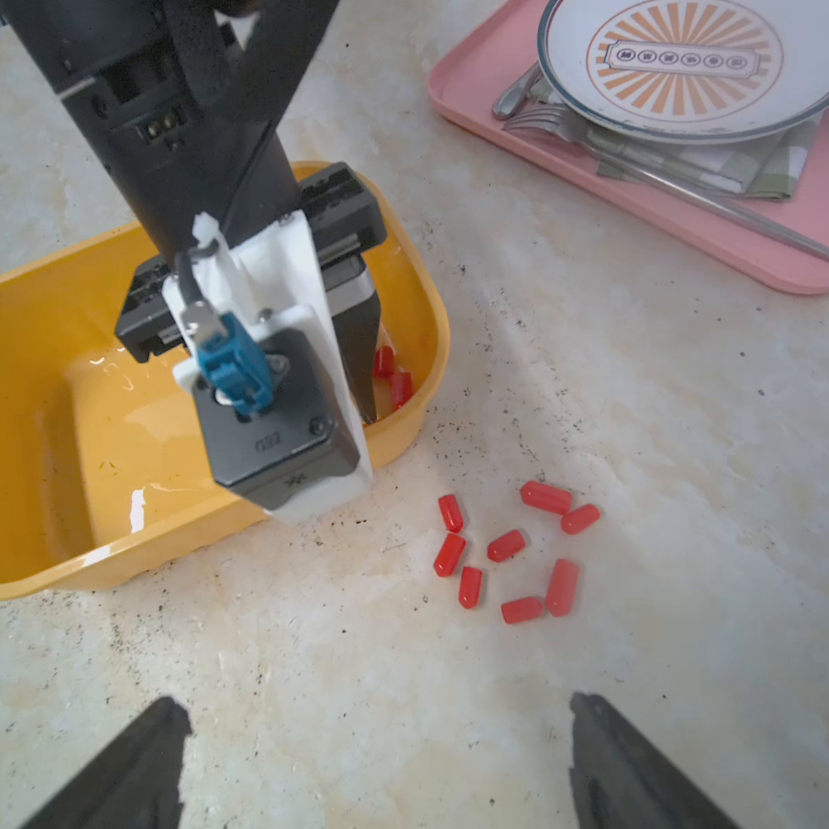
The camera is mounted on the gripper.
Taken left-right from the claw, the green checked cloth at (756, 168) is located 22.5 cm right.
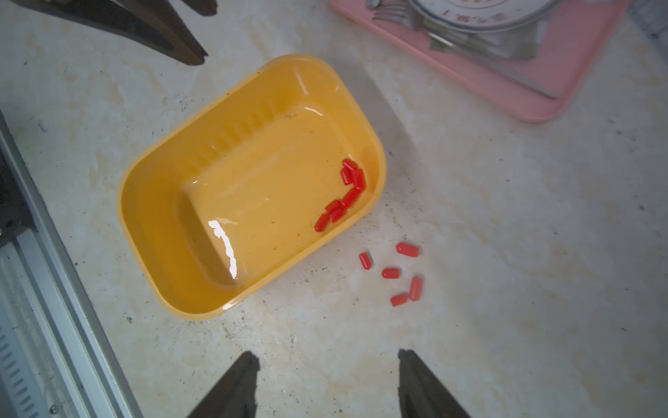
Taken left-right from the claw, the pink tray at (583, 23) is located 28.0 cm right.
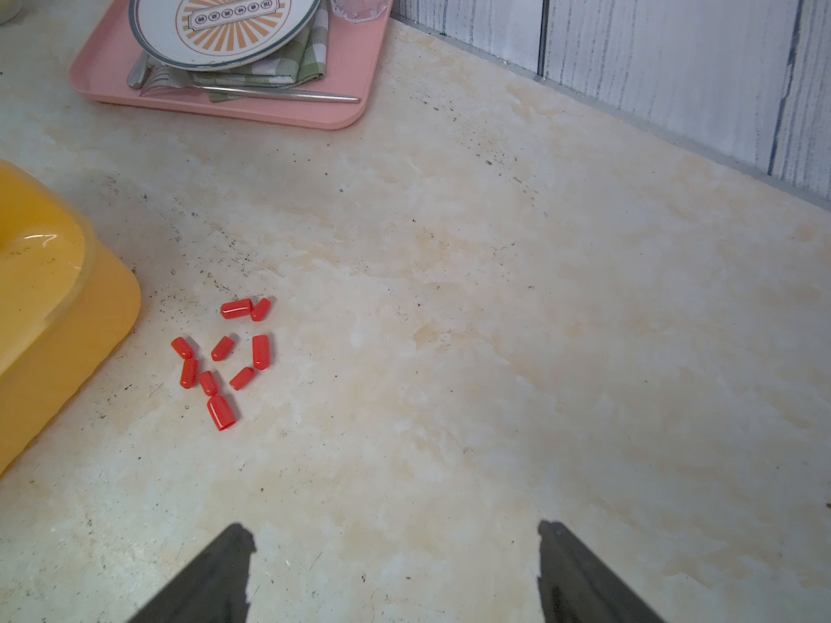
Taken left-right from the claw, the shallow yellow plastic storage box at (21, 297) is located 30.4 cm left.
